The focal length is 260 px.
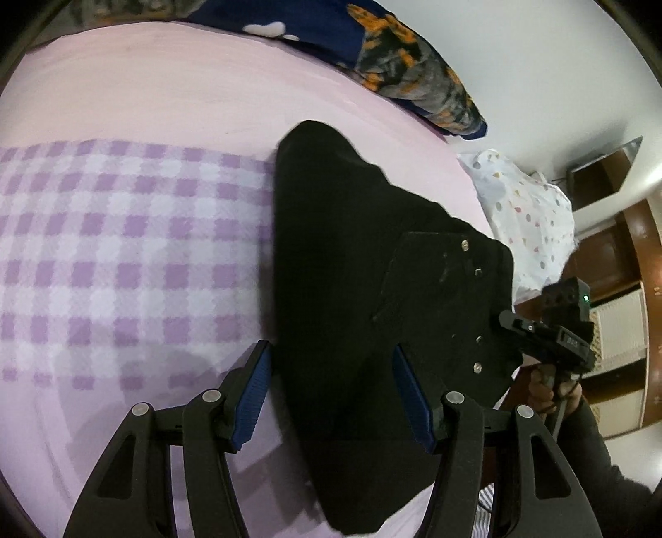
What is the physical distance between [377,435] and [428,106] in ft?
1.654

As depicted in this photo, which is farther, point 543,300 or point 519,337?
point 543,300

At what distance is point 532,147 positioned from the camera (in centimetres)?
66.8

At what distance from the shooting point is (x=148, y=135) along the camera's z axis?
0.112m

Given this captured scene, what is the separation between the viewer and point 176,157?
122 millimetres

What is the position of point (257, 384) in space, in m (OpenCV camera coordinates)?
(-0.030, 0.042, 0.094)

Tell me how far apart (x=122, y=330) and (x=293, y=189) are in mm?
112

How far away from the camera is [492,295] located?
22.0 centimetres

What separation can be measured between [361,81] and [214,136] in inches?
11.90

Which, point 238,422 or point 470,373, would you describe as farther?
point 470,373

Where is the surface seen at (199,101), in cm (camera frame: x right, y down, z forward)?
(-10.1, -13.6, 14.0)

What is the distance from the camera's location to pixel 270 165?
0.164m

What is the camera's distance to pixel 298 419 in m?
0.109

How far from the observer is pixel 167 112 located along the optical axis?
12.2cm

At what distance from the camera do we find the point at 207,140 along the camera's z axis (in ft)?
0.454

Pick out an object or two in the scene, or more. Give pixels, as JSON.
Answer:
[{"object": "navy blanket", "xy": [414, 62]}]

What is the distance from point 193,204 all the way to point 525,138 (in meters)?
1.050

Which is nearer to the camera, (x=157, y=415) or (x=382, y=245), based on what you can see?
(x=157, y=415)
